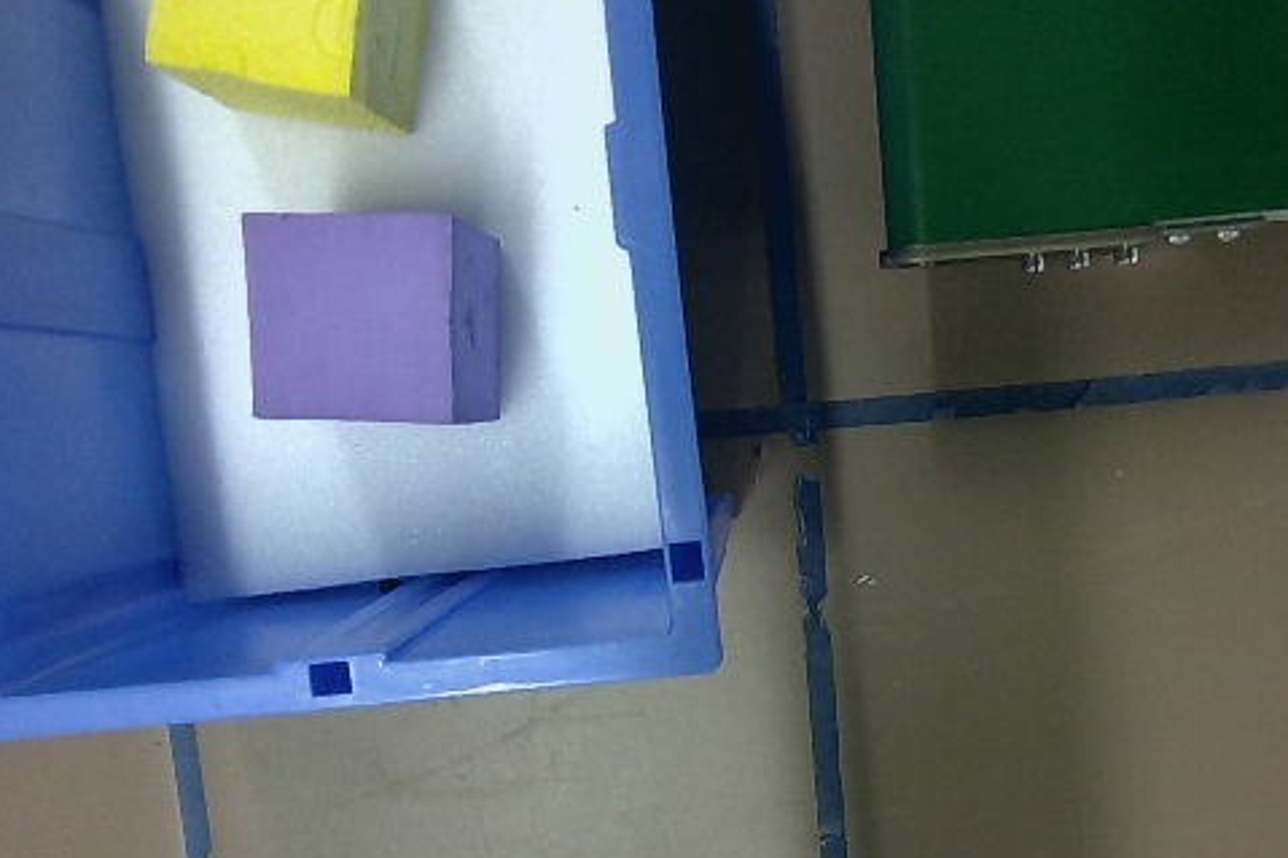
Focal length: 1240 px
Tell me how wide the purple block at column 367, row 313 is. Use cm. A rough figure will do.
8cm.
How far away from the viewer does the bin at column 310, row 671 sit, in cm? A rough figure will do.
32cm.
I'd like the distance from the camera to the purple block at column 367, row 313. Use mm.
356mm.
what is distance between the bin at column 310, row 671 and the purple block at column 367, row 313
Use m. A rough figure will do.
0.10m.
